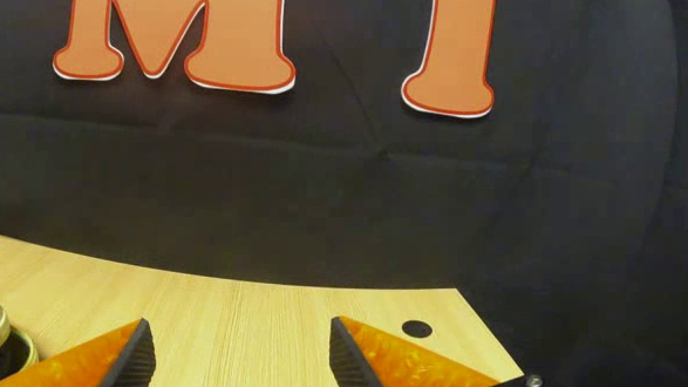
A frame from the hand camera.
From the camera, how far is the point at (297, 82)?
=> 45.6 centimeters
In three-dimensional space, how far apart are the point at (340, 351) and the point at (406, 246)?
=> 48.7 centimeters
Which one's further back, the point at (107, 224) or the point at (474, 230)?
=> The point at (474, 230)
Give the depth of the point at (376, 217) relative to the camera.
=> 57.9 centimeters
